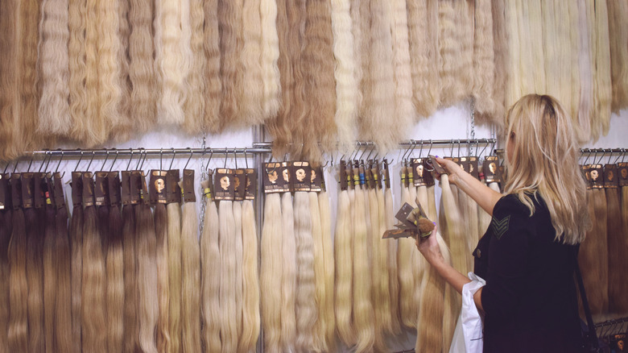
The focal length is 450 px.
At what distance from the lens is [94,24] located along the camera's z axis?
7.26 ft

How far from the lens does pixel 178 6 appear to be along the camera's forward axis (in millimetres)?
2293

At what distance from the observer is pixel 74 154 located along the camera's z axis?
87.1 inches

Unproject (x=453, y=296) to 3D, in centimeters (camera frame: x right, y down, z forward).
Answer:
(68, 58, 216)

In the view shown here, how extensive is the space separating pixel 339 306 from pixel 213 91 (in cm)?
134

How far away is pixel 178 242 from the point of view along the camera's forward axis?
228cm

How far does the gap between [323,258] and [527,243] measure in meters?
1.13

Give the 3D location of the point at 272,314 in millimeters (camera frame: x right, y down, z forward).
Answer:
(-216, 720, 2328)

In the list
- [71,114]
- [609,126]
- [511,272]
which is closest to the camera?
[511,272]

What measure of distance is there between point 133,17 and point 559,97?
2.60 m

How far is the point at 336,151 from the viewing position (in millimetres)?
2525

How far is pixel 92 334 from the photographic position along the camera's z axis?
2.09 meters

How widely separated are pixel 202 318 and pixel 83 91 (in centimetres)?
129

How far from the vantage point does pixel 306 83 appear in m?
2.48

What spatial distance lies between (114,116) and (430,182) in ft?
5.72

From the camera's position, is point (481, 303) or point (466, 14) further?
point (466, 14)

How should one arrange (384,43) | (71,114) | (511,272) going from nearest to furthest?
(511,272)
(71,114)
(384,43)

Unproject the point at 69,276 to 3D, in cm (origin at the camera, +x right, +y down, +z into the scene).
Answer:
(-117, 48, 214)

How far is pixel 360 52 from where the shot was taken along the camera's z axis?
2.58 meters

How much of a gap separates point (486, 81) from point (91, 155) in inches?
90.7

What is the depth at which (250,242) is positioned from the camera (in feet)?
7.71

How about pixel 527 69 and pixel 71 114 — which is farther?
pixel 527 69

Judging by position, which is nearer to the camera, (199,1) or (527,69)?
(199,1)
